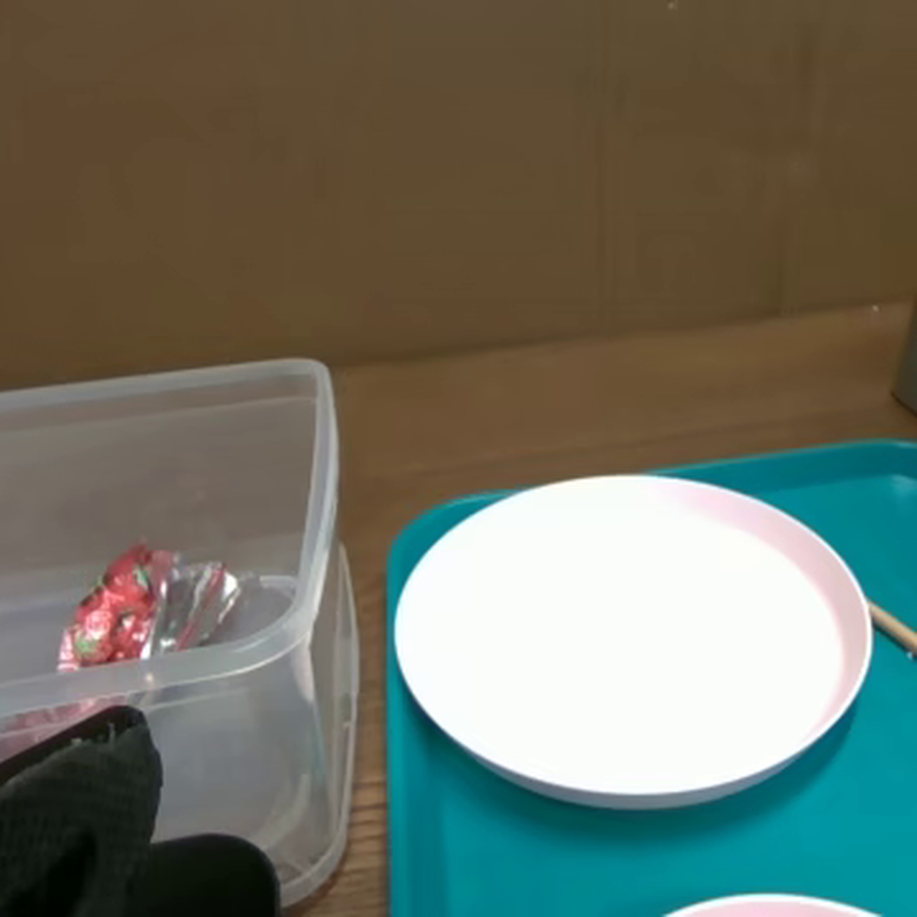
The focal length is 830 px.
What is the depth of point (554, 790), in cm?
26.4
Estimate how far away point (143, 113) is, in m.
0.504
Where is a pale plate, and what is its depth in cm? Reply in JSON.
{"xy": [632, 638], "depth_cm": 33.8}
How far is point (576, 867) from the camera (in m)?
0.256
